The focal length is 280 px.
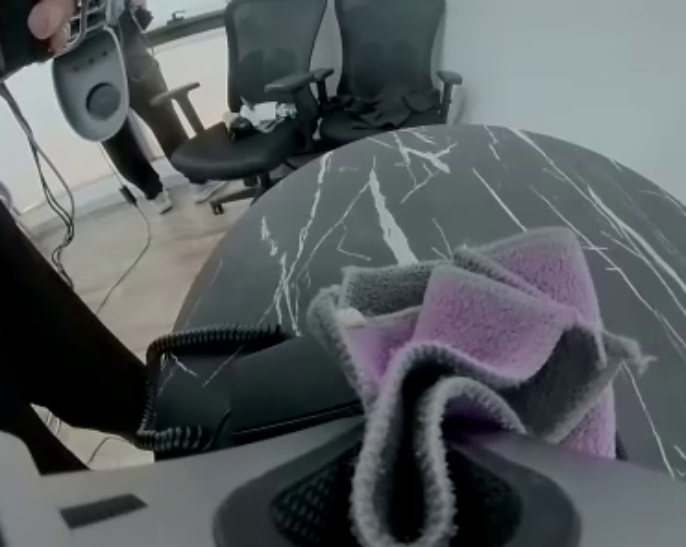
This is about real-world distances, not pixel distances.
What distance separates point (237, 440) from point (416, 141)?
17.47 inches

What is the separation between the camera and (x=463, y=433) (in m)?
0.073

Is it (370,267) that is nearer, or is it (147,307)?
(370,267)

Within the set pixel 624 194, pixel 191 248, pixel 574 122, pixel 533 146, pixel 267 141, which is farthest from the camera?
pixel 191 248

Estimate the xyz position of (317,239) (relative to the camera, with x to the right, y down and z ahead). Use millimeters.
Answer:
(-27, -35, 291)

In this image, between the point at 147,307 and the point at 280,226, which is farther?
the point at 147,307

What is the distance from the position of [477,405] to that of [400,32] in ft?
5.388

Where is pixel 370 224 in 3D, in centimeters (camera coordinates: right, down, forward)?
(2.9, -5.3, 29.6)

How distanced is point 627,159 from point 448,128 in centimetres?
44.5

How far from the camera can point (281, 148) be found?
1.086 m

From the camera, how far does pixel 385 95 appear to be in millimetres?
1224

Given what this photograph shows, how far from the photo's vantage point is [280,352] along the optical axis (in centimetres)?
17.6

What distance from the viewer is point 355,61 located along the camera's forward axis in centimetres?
124.1

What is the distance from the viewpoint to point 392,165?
37.1cm

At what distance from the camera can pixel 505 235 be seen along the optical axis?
0.873 ft

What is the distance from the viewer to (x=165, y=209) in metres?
1.697

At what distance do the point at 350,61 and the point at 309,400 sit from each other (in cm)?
158.8

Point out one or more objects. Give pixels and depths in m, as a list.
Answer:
- black desk phone [239,394]: 0.168 m
